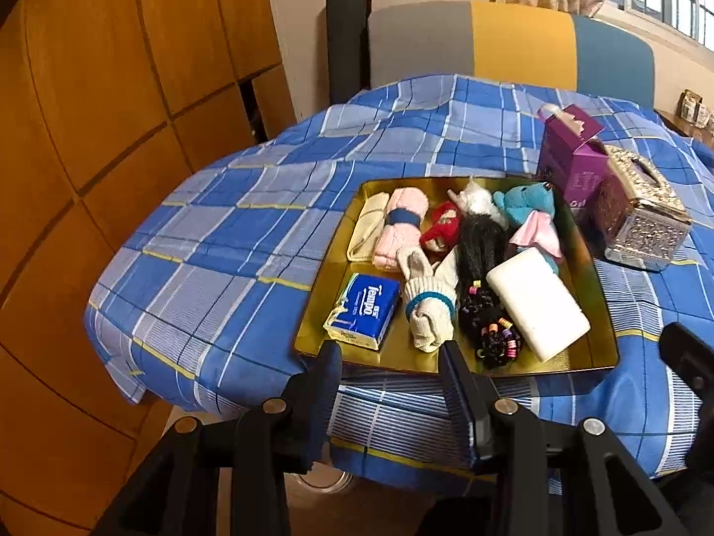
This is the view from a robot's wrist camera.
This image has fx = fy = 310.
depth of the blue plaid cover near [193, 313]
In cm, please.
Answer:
roughly 34.6 centimeters
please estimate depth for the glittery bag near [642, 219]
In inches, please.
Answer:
roughly 10.3 inches
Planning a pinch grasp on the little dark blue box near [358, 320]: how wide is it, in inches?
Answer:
roughly 2.2 inches
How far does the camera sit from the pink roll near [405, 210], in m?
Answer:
roughly 0.367 meters
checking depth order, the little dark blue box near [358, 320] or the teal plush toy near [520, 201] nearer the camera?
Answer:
the little dark blue box
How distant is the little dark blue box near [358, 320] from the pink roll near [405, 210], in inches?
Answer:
roughly 6.1 inches
